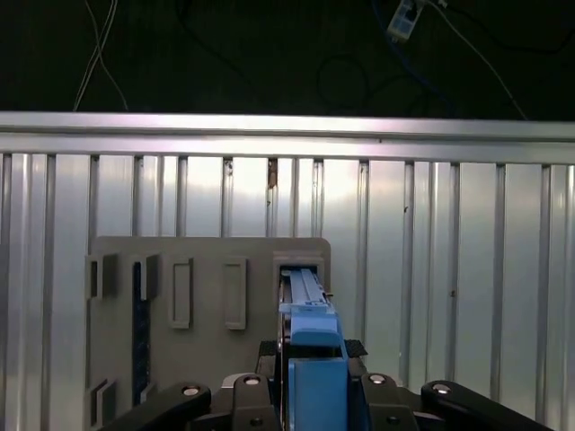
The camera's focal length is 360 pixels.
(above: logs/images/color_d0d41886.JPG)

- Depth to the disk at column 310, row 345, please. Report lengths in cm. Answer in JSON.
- {"answer_cm": 12.8}
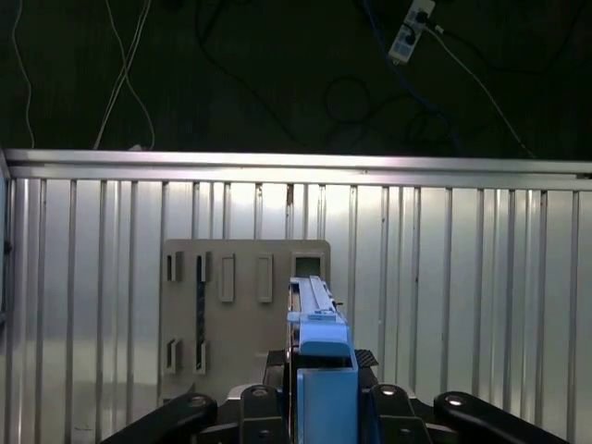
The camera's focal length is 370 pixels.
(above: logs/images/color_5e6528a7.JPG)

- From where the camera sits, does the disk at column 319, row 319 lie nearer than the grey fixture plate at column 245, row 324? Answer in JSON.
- {"answer": true}
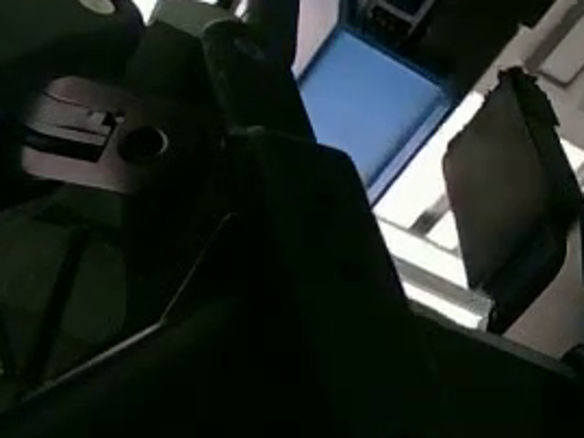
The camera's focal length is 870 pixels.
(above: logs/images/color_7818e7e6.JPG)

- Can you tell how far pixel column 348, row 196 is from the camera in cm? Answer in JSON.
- {"answer_cm": 8.9}
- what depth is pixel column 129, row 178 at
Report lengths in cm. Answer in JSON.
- {"answer_cm": 10.5}
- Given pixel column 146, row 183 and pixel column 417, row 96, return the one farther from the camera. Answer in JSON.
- {"answer": "pixel column 417, row 96"}
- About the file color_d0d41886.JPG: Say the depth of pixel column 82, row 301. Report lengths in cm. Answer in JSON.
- {"answer_cm": 31.6}
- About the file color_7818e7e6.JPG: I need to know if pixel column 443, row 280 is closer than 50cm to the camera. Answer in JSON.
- {"answer": true}
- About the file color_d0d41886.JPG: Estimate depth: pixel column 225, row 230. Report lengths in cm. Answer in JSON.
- {"answer_cm": 31.5}
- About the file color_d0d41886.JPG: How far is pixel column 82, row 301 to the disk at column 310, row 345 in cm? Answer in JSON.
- {"answer_cm": 27.0}
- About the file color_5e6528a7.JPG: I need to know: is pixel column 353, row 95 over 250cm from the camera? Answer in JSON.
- {"answer": false}
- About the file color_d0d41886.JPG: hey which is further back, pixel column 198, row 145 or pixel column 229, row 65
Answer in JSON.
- {"answer": "pixel column 229, row 65"}
